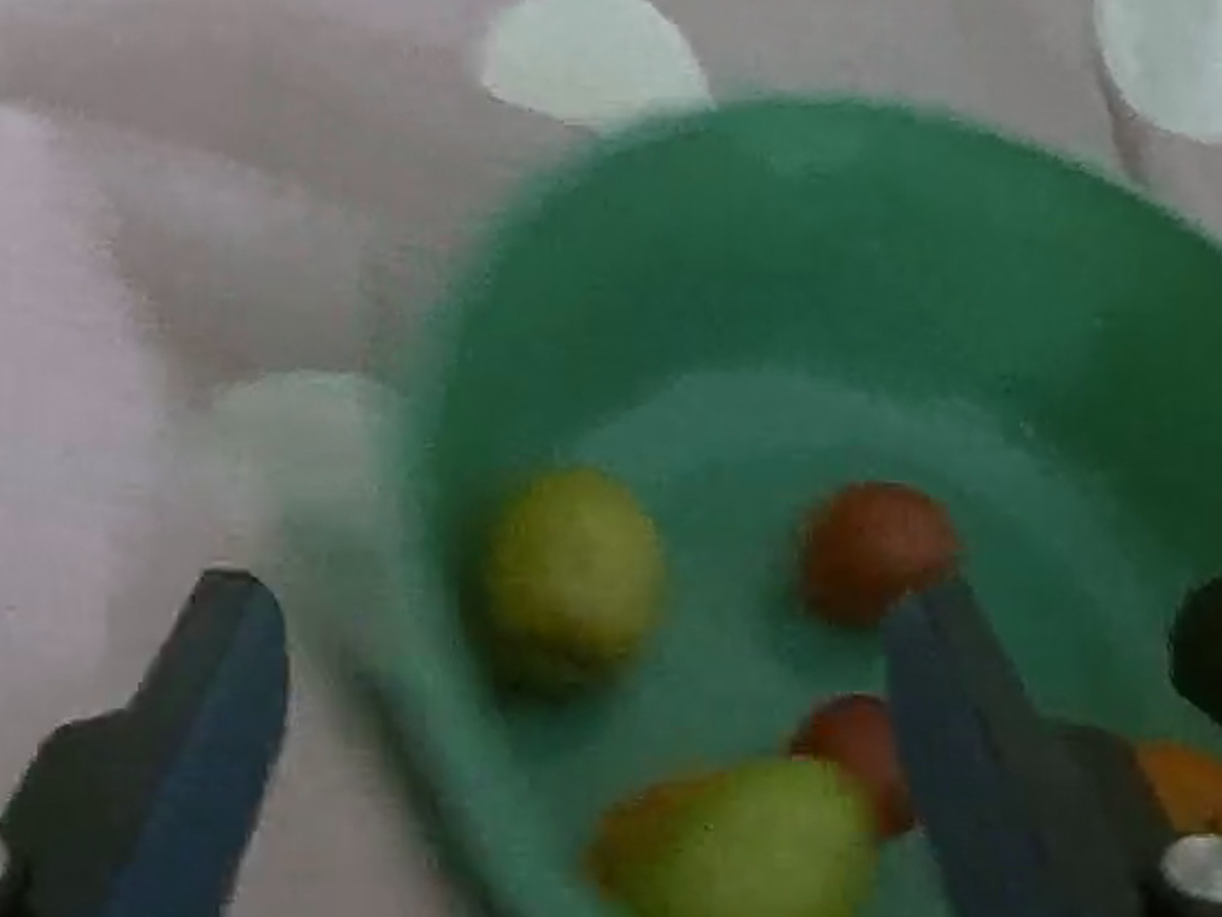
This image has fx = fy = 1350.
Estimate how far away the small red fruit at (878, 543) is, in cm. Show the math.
Physical size ≈ 3.3 cm
Endpoints: (801, 596), (937, 503)
Size in pixels = sqrt((937 - 801)^2 + (596 - 503)^2) = 165 px
Depth = focal length * physical size / size in pixels = 1350 * 3.3 / 165 = 27.0 cm
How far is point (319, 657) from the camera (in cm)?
20.9
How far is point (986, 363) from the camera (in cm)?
29.9
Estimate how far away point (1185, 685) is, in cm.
16.5
